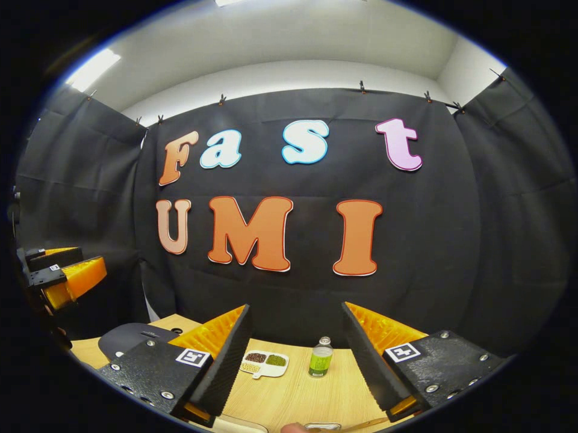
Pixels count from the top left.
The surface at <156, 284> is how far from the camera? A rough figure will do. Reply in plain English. The z-distance from the camera to the surface at <156, 284> is 33 in.
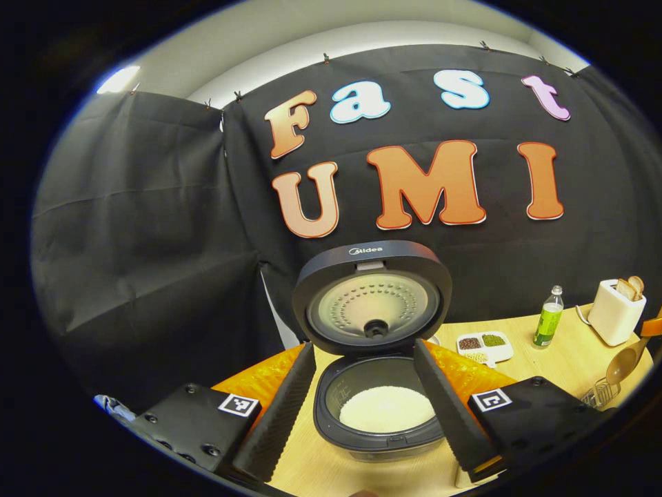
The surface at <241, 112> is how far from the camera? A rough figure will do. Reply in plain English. The z-distance from the camera to the surface at <241, 112> is 36 in.
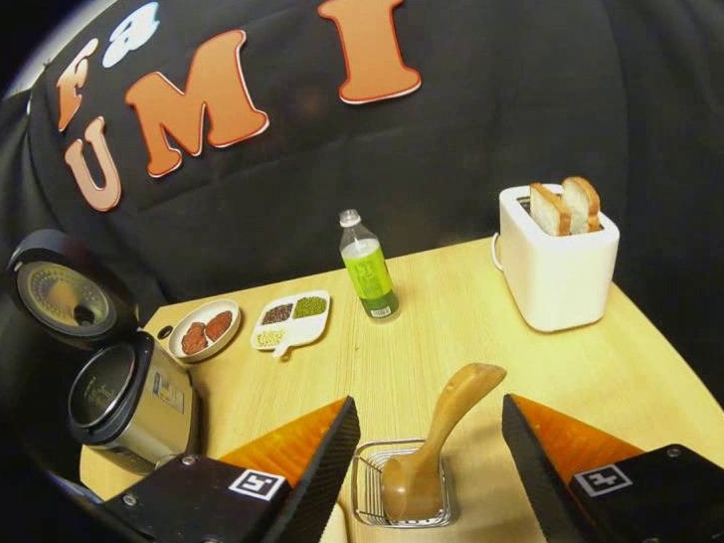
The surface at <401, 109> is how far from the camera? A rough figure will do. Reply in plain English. The z-distance from the camera to the surface at <401, 109> is 21 in.
